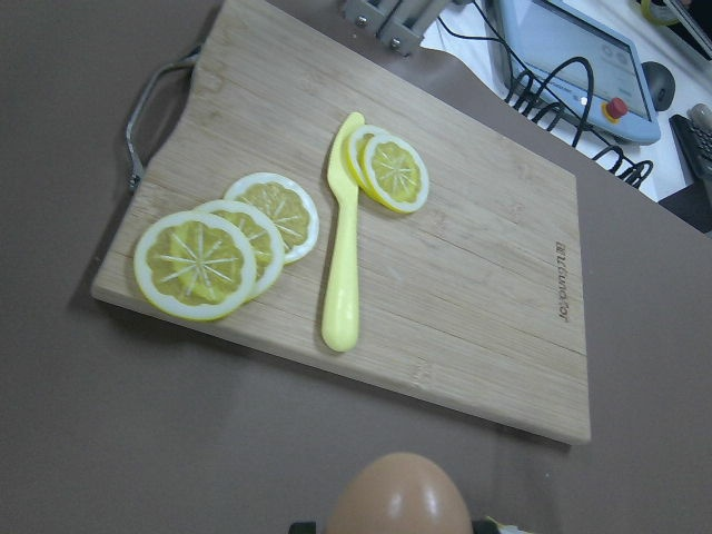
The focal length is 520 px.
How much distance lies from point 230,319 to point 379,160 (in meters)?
0.147

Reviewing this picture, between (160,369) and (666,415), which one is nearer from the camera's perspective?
(160,369)

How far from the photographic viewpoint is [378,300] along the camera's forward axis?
31.3 centimetres

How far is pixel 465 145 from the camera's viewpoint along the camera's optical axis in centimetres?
41.0

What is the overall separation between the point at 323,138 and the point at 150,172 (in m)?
0.115

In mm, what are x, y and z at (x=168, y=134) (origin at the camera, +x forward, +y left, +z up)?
(305, 111, 80)

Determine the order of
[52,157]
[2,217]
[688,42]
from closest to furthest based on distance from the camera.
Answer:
[2,217] < [52,157] < [688,42]

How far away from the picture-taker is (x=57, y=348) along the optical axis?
23.8 centimetres

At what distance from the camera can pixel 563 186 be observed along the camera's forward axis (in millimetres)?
454

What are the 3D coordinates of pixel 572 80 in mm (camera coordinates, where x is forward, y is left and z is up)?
(719, -300, 264)

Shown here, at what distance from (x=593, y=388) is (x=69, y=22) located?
0.435 meters

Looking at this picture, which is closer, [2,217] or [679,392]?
[2,217]

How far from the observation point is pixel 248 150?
0.308 m

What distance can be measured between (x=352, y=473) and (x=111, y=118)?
239 millimetres

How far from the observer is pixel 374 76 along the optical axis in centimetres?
38.8

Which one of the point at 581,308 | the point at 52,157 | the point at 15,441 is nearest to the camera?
the point at 15,441

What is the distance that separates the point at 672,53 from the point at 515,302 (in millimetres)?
946

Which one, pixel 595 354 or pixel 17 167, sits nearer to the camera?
pixel 17 167

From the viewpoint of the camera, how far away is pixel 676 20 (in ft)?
3.371

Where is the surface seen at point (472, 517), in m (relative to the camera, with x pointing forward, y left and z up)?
(0.308, -0.069, -0.148)

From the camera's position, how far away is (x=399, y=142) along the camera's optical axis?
14.15 inches

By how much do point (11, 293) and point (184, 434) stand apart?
10.3 cm

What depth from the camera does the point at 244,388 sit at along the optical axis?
0.892 ft
